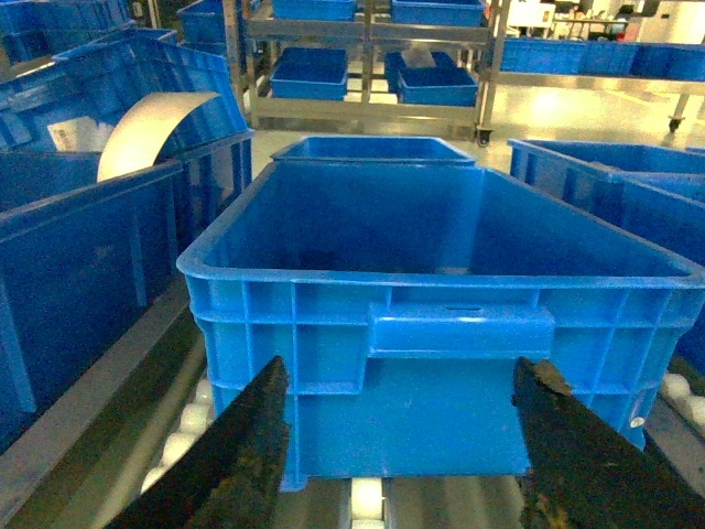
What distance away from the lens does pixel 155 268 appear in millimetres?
562

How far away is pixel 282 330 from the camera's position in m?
0.253

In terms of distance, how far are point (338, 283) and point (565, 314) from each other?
13.4cm

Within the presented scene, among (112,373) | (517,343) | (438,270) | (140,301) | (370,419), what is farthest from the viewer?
(438,270)

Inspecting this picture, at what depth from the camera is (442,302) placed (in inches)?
9.81

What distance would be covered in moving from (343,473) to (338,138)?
0.875m

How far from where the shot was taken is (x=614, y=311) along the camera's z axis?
10.20 inches

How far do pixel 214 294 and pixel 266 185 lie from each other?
0.895ft

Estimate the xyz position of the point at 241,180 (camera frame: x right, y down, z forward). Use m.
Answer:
(-0.266, -0.208, 0.972)

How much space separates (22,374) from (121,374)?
71 millimetres

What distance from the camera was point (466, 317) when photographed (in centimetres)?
24.0

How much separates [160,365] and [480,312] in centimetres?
33.7

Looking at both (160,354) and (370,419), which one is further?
(160,354)

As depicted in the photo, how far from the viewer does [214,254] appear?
279mm

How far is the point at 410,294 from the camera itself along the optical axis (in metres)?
0.246

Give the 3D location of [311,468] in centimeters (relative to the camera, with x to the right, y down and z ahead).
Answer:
(-3.6, 13.2, 30.4)

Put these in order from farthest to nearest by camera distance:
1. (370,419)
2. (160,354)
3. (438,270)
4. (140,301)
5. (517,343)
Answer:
1. (438,270)
2. (140,301)
3. (160,354)
4. (370,419)
5. (517,343)

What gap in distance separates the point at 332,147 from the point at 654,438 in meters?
0.886

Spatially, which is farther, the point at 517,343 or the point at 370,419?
the point at 370,419

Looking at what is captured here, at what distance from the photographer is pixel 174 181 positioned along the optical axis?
24.69 inches

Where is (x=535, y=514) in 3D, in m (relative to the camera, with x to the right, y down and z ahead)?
(0.035, 0.049, 0.090)

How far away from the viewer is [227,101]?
935 millimetres

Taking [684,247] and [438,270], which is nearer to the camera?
[684,247]
